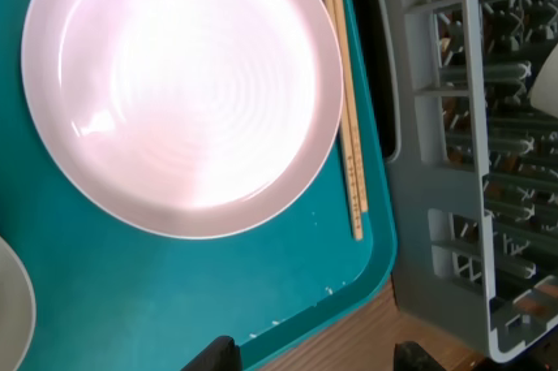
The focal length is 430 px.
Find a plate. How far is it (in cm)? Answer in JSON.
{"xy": [181, 69], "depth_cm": 25.6}
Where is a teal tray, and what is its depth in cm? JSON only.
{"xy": [141, 292], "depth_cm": 27.6}
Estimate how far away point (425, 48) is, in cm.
27.5
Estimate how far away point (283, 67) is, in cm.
28.7
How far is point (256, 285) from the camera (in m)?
0.318
